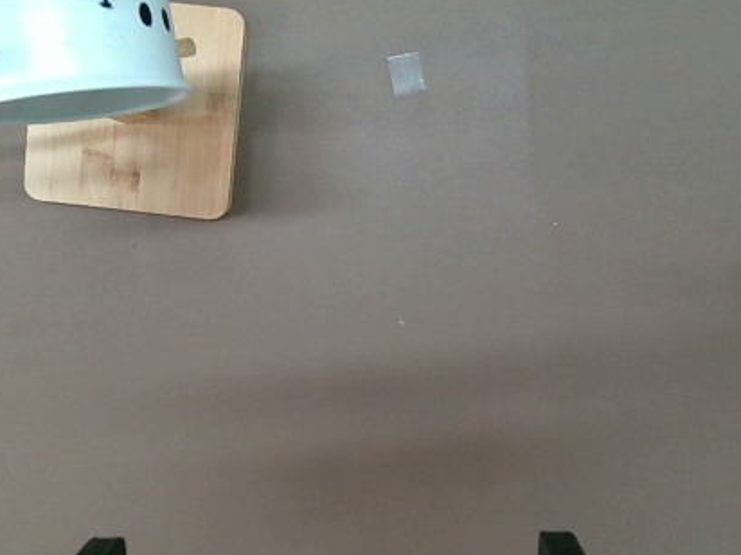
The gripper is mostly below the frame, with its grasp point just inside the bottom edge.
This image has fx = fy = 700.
Horizontal alignment with the cup @ column 54, row 0 requires moving which way, left or right?
Answer: left
gripper pushed 16 centimetres where it points... still short of the cup @ column 54, row 0? Write 1 for yes and 0 for no.
Answer: 0
As seen by the hand camera, should the hand move up or down to line up on the cup @ column 54, row 0?
Answer: up
